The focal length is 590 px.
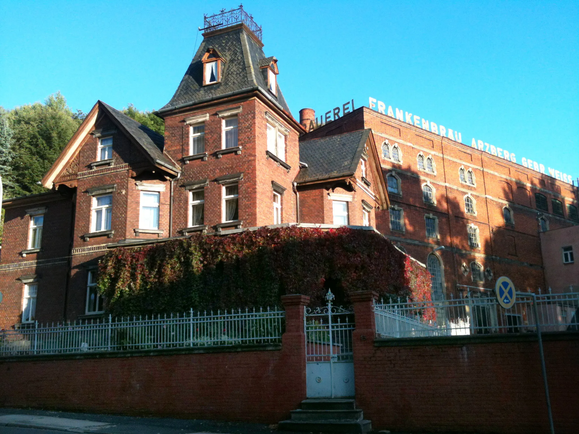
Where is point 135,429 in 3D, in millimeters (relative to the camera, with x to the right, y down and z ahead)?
(-3533, 4874, 13609)

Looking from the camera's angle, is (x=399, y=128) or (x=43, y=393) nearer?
(x=43, y=393)

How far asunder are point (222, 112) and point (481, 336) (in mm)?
16268

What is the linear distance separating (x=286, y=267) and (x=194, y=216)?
20.6 feet

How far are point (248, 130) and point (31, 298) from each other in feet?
43.1

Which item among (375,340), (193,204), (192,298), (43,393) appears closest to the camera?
(375,340)

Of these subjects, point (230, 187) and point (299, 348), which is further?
point (230, 187)

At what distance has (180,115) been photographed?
26.4 metres

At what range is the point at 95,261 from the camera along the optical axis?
24719 mm

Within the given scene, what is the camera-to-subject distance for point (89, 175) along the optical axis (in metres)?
26.0

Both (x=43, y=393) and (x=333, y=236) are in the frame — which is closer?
(x=43, y=393)

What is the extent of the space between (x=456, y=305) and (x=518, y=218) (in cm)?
4439

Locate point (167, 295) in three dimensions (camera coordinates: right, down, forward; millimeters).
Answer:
(-4418, 2852, 21516)

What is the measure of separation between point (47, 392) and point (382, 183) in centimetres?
1980

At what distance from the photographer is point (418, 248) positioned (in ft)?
143

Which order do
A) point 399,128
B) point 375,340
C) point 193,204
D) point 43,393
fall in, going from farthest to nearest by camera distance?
point 399,128 → point 193,204 → point 43,393 → point 375,340

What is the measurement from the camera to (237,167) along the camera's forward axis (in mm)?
24406

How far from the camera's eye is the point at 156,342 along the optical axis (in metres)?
15.9

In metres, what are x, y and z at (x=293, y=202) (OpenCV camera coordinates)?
(0.20, -0.66, 26.78)

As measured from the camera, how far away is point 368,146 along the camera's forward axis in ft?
97.6

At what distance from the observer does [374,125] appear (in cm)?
4322

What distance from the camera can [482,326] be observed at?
41.6ft

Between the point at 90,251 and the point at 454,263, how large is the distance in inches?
1172
